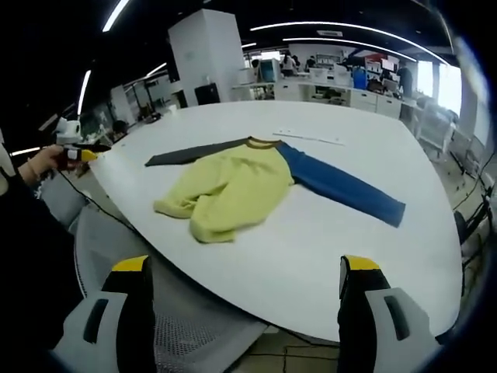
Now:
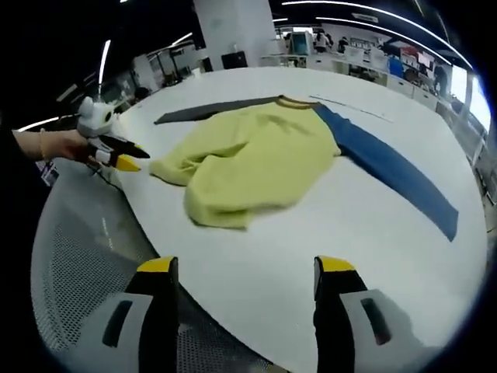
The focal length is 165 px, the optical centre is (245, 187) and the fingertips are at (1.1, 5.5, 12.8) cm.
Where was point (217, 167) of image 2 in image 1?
[209, 203]
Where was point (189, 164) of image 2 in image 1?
[187, 202]
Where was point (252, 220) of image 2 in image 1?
[237, 235]
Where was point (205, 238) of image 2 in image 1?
[208, 250]
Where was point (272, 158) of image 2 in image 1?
[246, 193]
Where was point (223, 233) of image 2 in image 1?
[219, 246]
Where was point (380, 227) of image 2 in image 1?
[324, 228]
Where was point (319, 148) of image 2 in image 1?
[279, 181]
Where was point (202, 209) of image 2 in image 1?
[204, 232]
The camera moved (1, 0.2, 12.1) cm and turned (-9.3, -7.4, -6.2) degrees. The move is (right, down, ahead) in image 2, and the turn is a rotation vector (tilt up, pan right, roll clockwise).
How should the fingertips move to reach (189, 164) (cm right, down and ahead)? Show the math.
In image 1: (187, 202)
Lens distortion: small
With the camera's turn undone = (187, 202) rotated by (9.3, 7.4, 6.2) degrees = (210, 170)
Parallax in x = 210 - 189 = 21 px
Pixels from centre = 210 - 245 = -35 px
Depth = (focal length × move right - pixels from centre × move ahead) / parallax = (165 × 1 - (-35) × 12.1) / 21 = (165 - (-423.5)) / 21 = 588.5 / 21 = 28.0 cm
Right of the camera ≈ -10.0 cm
Down from the camera ≈ -4.1 cm
Offset = (right, down, depth) - fingertips = (-10.0, -4.1, 28.0) - (1.1, 5.5, 12.8) = (-11.1, -9.6, 15.2) cm
Between the fingers? no
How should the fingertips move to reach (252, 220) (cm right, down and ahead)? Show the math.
In image 1: (237, 235)
Lens distortion: too large to triangulate
Depth by eye ≈ 20.0 cm
Right of the camera ≈ 0.9 cm
Down from the camera ≈ 4.2 cm
Offset = (right, down, depth) - fingertips = (0.9, 4.2, 20.0) - (1.1, 5.5, 12.8) = (-0.2, -1.3, 7.2) cm
Between the fingers? no
